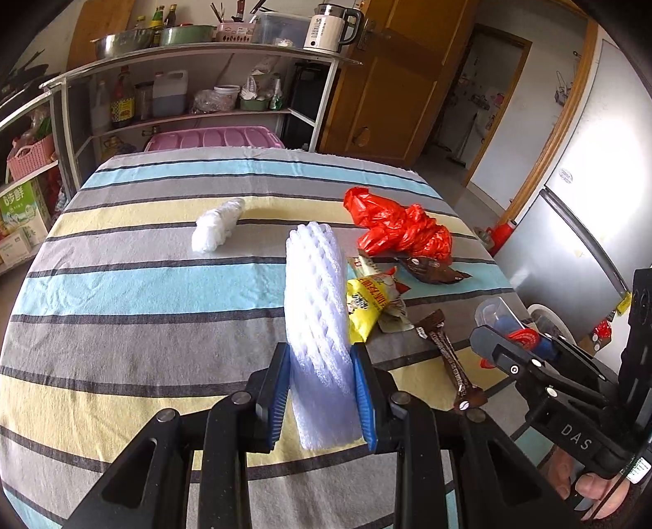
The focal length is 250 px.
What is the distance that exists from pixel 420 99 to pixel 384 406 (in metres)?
1.644

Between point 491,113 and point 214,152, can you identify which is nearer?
point 214,152

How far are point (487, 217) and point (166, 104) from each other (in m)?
2.462

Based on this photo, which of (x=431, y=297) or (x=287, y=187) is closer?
(x=431, y=297)

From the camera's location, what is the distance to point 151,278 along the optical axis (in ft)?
0.535

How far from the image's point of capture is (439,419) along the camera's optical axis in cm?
6.6

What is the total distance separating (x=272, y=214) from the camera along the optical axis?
0.833 ft

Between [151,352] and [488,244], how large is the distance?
47.50 inches

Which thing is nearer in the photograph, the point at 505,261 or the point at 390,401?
the point at 390,401

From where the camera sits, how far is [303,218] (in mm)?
262

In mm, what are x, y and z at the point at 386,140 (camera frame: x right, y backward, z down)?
(362, -1360, -751)

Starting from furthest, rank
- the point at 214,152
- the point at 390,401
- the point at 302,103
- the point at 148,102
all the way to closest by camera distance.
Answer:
1. the point at 302,103
2. the point at 148,102
3. the point at 214,152
4. the point at 390,401

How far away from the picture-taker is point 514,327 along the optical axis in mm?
143

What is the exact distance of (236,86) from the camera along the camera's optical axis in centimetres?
94.6

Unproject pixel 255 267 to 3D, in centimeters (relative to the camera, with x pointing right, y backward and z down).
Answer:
(-5.7, -19.8, 0.2)

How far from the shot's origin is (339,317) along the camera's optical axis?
0.378 ft

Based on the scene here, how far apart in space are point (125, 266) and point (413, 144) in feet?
5.658

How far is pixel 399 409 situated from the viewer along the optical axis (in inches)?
2.74

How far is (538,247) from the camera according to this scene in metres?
0.643

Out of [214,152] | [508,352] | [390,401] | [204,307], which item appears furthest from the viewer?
[214,152]

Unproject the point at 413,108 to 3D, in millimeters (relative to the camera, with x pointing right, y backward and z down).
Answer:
(520, -1250, -948)

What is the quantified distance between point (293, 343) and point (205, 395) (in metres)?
0.069

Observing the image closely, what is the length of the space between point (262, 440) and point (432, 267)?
0.223m
